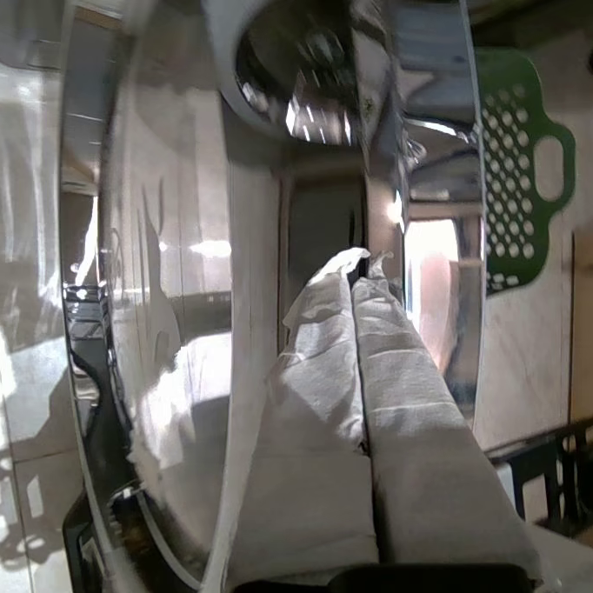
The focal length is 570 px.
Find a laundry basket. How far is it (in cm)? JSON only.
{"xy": [519, 124], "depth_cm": 100.2}
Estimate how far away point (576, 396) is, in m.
1.631
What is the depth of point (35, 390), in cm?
91.8
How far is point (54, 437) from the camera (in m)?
0.941
